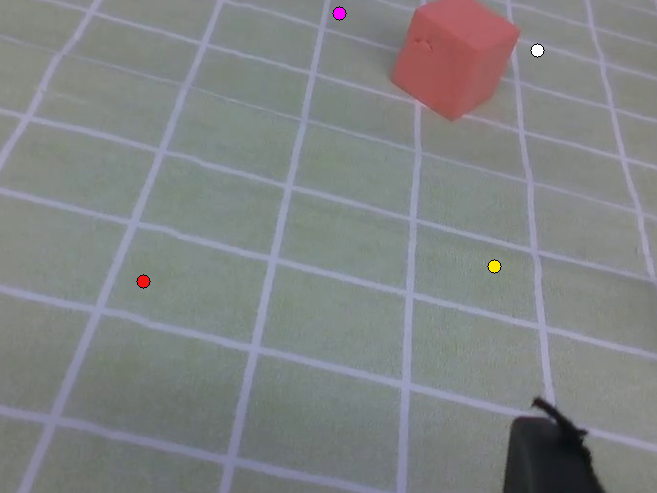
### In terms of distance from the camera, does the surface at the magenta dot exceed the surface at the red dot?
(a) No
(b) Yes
b

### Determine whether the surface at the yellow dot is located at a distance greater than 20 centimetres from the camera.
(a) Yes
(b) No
a

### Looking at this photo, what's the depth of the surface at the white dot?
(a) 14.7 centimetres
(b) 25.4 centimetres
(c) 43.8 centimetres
c

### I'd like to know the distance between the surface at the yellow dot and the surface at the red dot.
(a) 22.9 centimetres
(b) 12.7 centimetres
b

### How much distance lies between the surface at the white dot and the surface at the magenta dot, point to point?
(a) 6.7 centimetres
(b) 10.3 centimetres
b

